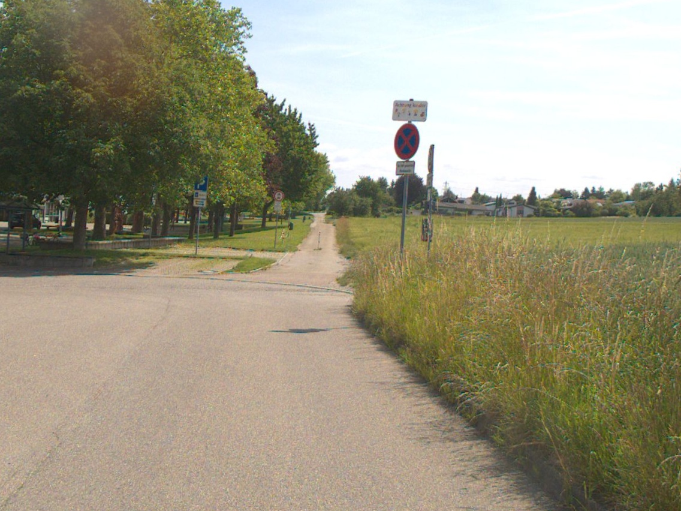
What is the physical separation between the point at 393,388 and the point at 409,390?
164 mm

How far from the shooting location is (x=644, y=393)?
4.87 m

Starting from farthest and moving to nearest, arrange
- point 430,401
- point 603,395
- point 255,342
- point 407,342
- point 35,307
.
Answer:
point 35,307, point 255,342, point 407,342, point 430,401, point 603,395

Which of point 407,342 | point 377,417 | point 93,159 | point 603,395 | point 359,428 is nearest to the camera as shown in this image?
point 603,395

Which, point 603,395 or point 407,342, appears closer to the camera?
point 603,395

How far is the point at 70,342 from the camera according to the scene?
43.4 ft

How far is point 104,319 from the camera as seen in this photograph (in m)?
16.7

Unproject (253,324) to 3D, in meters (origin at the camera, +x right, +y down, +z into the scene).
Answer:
(-1.45, 1.09, 16.09)

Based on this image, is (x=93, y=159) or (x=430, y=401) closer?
(x=430, y=401)

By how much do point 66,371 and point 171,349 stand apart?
7.26 ft

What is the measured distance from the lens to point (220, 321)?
1667 cm

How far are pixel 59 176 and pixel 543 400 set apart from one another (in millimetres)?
31776

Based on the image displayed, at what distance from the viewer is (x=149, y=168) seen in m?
37.8

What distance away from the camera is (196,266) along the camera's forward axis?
38.5 metres

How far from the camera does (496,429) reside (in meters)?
7.42

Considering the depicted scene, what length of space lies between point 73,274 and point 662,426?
104 ft

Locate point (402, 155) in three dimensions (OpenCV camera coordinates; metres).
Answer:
(1.05, -1.63, 16.57)

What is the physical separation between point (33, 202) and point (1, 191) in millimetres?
1276

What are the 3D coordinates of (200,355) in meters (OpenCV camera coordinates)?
(-1.74, 1.19, 11.97)

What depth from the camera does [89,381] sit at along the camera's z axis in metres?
9.85

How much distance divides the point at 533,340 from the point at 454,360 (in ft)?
5.59

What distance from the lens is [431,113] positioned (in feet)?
52.4

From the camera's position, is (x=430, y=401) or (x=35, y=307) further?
(x=35, y=307)
